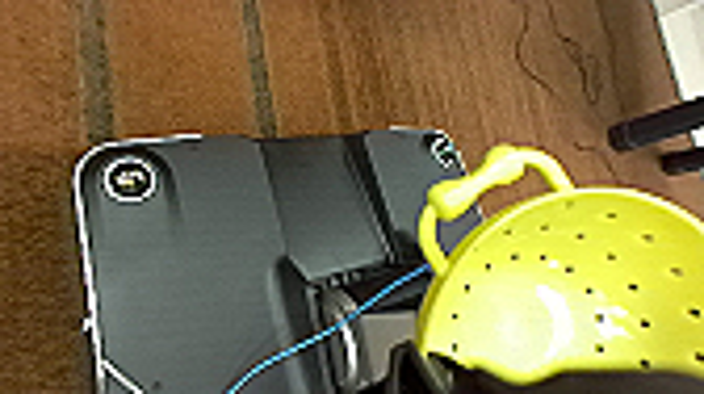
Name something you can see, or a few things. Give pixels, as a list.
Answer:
- loop handle (479, 190)

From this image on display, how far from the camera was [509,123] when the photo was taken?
122.7 cm

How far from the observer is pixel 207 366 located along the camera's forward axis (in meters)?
0.432

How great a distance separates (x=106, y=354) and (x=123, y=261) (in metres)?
0.096

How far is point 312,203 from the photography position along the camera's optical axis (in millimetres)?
598

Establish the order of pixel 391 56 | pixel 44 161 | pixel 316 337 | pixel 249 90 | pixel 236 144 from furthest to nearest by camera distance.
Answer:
pixel 391 56 → pixel 249 90 → pixel 44 161 → pixel 236 144 → pixel 316 337

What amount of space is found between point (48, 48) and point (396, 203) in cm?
69.0

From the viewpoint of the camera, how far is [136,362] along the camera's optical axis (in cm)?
40.5

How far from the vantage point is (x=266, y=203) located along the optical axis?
514 mm

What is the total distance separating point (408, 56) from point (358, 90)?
0.705ft

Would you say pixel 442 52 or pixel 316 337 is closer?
pixel 316 337

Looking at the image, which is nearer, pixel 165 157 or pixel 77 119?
pixel 165 157

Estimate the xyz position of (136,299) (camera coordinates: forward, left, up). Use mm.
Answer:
(421, 239, -114)

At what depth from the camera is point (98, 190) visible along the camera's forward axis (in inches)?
17.09

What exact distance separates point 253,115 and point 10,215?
1.519 feet

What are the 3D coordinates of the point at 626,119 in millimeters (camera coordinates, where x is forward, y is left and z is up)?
(1635, -1182, 335)

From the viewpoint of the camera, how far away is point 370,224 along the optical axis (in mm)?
644

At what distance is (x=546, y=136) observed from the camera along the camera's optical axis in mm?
1313
